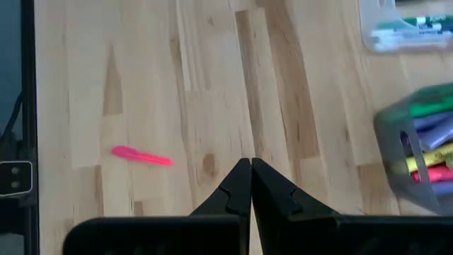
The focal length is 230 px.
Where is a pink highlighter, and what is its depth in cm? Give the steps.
Position in the image: (123, 151)
Edge pixels: (112, 149), (172, 165)
Span in pixels = sqrt((172 - 112)^2 + (165 - 149)^2) = 62 px
Real span ≈ 9.0 cm
Distance from the camera = focal length * real span / span in pixels = 230 * 9.0 / 62 = 33.4 cm
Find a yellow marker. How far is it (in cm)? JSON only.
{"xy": [434, 156], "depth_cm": 28.3}
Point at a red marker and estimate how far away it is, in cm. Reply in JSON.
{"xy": [439, 173], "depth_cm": 28.1}
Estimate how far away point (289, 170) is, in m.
0.31
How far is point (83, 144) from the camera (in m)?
0.33
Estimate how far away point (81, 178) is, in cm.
32.5
